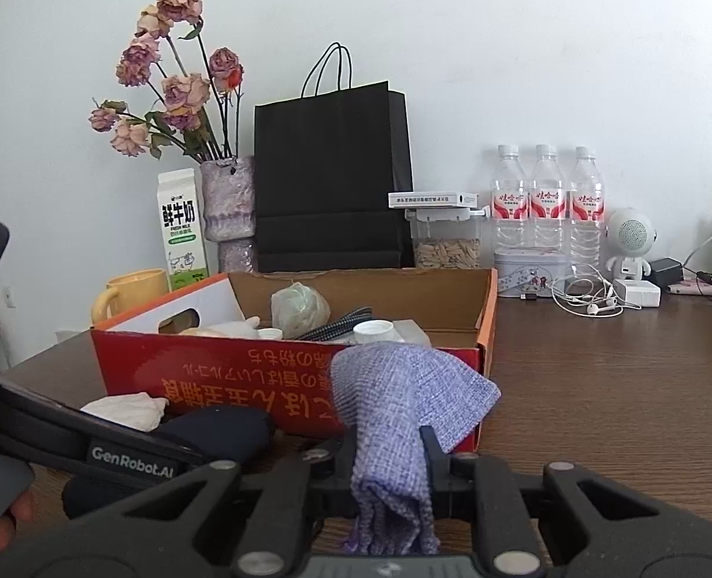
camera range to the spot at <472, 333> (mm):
454
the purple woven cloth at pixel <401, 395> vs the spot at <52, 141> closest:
purple woven cloth at pixel <401, 395>
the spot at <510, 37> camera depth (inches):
25
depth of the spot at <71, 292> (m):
1.16
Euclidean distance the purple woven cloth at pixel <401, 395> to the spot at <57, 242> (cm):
141
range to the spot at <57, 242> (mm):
1142
